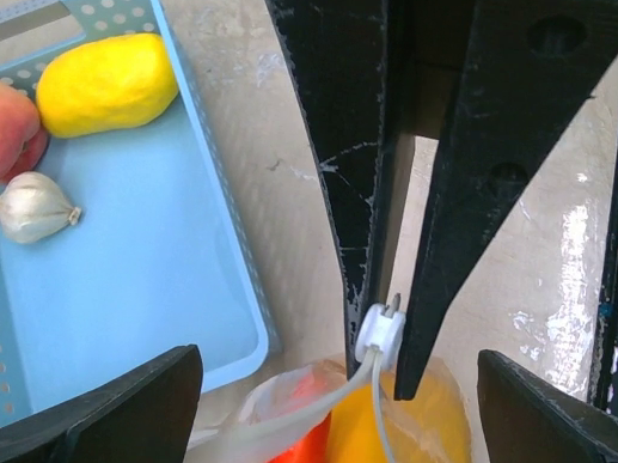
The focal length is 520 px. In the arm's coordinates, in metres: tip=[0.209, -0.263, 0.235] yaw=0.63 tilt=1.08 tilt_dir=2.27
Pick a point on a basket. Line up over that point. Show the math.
Basket: at (34, 318)
Spot straight below the gripper: (387, 384)
Error right in the picture ≈ -0.269 m
Error up in the picture ≈ 0.047 m
Picture right, in the arm's axes = (cos(yaw), sin(yaw)) = (cos(0.63), sin(0.63)) = (0.808, 0.589)
Picture up, in the arm's axes = (-sin(yaw), cos(yaw)) = (-0.589, 0.808)
Move = error right · picture right + error up · picture up = -0.269 · (0.808, 0.589) + 0.047 · (-0.589, 0.808) = (-0.245, -0.120) m
Goal = tip + move = (0.209, -0.263) + (-0.245, -0.120) = (-0.036, -0.383) m
Distance to move = √((-0.245)² + (-0.120)²) = 0.273 m
Lined up to begin with (within 0.02 m)? 0.273 ≥ 0.02, so no
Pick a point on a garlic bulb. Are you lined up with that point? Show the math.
Garlic bulb: at (34, 208)
Spot straight below the gripper: (387, 384)
Error right in the picture ≈ -0.251 m
Error up in the picture ≈ 0.121 m
Picture right, in the arm's axes = (cos(yaw), sin(yaw)) = (cos(0.63), sin(0.63)) = (0.808, 0.589)
Picture up, in the arm's axes = (-sin(yaw), cos(yaw)) = (-0.589, 0.808)
Move = error right · picture right + error up · picture up = -0.251 · (0.808, 0.589) + 0.121 · (-0.589, 0.808) = (-0.274, -0.050) m
Goal = tip + move = (0.209, -0.263) + (-0.274, -0.050) = (-0.065, -0.313) m
Distance to move = √((-0.274)² + (-0.050)²) = 0.279 m
Lined up (within 0.02 m)? 0.279 ≥ 0.02, so no
